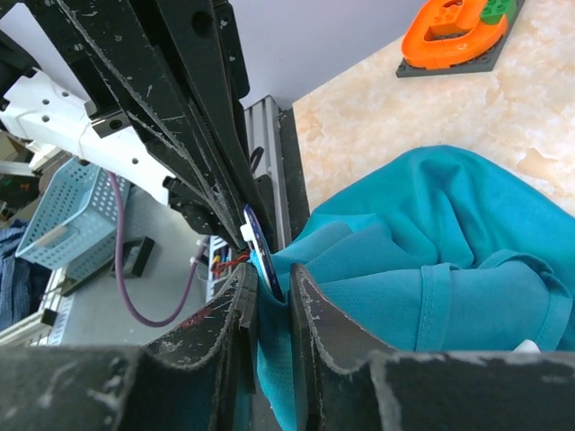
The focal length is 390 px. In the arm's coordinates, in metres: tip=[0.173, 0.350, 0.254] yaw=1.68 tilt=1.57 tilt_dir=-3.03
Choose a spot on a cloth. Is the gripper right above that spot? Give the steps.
Cloth: pixel (420, 235)
Where the gripper would land: (437, 408)
Offset right in the image ≈ 0.027 m (measured parallel to the ground, though from here the point appears left of the landing spot)
Offset up in the image ≈ 0.143 m
Image right, in the arm's axes = (cos(yaw), sin(yaw)) = (cos(1.68), sin(1.68)) = (-0.109, 0.994)
Image up, in the arm's axes = (-sin(yaw), cos(yaw)) = (-0.994, -0.109)
Move = offset right × image right + offset up × image up = 0.027 × (-0.109, 0.994) + 0.143 × (-0.994, -0.109) = (-0.145, 0.011) m
Goal = tip + move = (0.173, 0.350) + (-0.145, 0.011) = (0.028, 0.361) m
Distance to move = √((-0.145)² + 0.011²) = 0.145 m
Lined up (within 0.02 m)? 0.145 ≥ 0.02, so no
